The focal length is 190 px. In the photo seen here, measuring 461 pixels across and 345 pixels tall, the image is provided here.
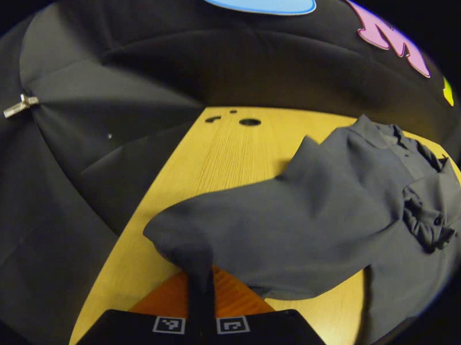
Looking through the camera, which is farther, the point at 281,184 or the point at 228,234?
the point at 281,184

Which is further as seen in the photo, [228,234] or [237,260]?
[228,234]

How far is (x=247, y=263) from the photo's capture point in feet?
0.48

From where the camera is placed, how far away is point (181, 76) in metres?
0.43

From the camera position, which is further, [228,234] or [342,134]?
[342,134]

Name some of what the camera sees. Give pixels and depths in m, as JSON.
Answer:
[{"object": "garment", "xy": [352, 207], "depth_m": 0.195}]

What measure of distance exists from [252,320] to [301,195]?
0.19 metres

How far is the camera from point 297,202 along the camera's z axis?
21.6cm

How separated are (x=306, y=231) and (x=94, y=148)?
1.762ft

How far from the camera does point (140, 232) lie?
187 mm

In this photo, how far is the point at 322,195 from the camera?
20.9 centimetres

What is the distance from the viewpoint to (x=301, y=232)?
0.590ft

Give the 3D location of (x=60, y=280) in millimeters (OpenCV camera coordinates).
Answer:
(-511, 372, 283)

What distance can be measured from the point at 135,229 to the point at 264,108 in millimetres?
514

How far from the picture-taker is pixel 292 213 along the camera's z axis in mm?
203

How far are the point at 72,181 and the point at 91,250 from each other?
273 mm

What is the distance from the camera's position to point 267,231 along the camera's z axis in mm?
182

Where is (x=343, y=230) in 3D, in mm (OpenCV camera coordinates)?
(132, 70, 173)
